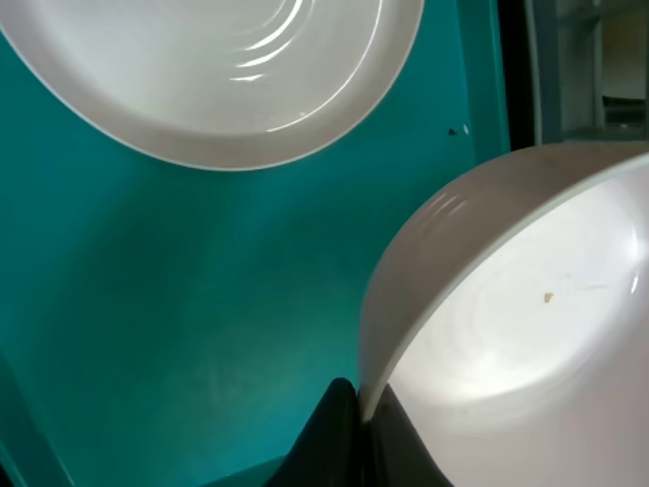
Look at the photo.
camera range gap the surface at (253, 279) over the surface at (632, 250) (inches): 5.0
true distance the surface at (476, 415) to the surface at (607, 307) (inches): 2.1
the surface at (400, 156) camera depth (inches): 9.7
